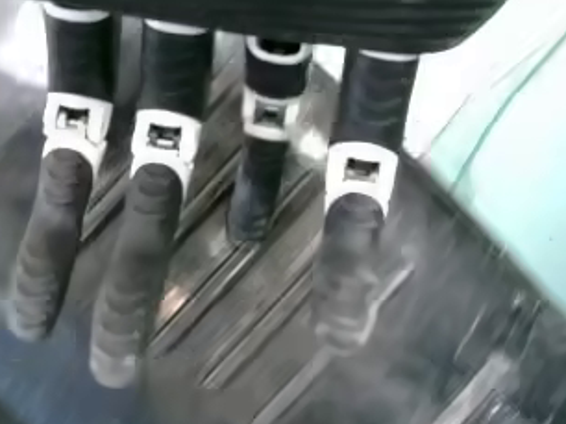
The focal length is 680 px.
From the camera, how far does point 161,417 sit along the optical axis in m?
0.174

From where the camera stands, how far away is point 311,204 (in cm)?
17.7

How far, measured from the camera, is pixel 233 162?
0.173 m

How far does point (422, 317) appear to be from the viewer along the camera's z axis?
18.2 centimetres

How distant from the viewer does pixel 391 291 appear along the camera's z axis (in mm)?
181

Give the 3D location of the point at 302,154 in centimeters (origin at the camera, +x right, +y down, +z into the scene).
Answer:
(0.5, -1.5, 17.7)

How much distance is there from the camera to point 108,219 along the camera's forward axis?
16.9 centimetres

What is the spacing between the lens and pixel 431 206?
18.2 centimetres

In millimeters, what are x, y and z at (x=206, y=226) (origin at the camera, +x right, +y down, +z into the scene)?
(-20, 4, 173)

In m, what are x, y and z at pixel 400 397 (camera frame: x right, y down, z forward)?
(0.033, 0.051, 0.182)

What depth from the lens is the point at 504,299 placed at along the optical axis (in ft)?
0.609

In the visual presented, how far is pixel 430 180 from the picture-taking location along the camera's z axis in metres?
0.182
